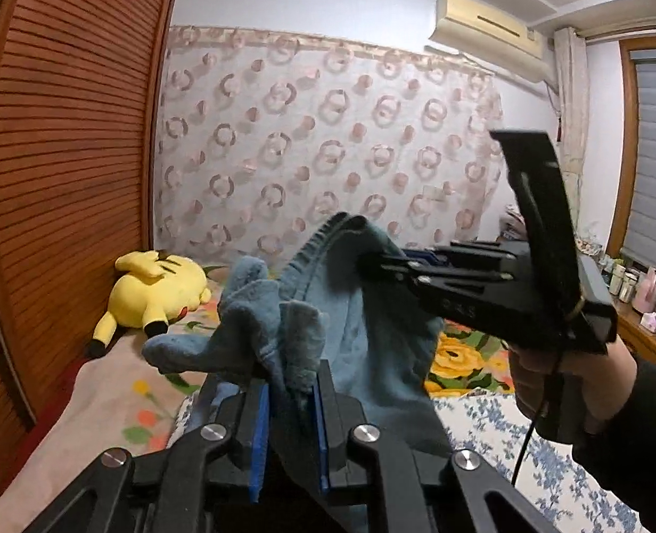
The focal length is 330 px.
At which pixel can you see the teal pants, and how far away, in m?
(370,327), 0.183 m

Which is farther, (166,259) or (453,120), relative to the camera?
(453,120)

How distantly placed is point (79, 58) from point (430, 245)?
2.06m

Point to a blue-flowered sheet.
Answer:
(567, 488)

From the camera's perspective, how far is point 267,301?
4.69 inches

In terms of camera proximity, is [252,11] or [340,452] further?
[252,11]

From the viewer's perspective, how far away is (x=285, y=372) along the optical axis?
0.11m

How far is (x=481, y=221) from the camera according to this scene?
6.906 ft

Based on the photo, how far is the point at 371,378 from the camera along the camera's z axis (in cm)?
16.9

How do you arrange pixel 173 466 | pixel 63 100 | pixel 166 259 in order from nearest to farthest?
pixel 173 466
pixel 63 100
pixel 166 259

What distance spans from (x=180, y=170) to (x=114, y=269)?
4.053ft

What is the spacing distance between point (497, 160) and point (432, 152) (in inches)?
19.31

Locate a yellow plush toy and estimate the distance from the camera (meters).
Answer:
[157, 290], 0.766 meters

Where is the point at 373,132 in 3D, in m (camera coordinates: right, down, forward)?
(0.289, -0.813, 1.883)

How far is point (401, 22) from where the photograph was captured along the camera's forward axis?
1650 mm

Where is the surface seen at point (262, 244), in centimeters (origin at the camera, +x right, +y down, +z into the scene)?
(-40.8, -14.2, 202.7)

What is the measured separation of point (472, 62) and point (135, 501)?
243.6 cm

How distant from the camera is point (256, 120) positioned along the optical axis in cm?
179.5

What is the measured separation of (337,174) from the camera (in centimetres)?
194.6

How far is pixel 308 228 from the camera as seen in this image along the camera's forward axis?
6.636 feet
